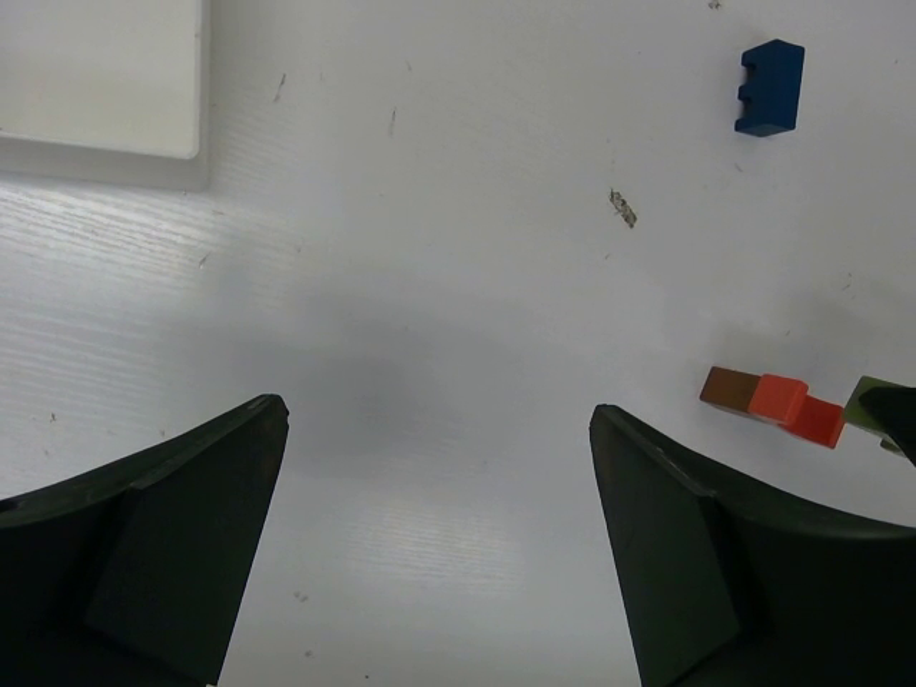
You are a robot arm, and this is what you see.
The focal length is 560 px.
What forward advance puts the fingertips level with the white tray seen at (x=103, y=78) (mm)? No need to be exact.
193 mm
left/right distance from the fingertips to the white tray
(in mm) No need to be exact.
170 mm to the left
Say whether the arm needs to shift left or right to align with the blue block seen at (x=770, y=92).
right
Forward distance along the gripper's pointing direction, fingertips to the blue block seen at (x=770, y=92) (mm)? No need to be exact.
321 mm
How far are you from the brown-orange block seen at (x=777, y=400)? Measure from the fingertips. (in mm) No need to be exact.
317 mm
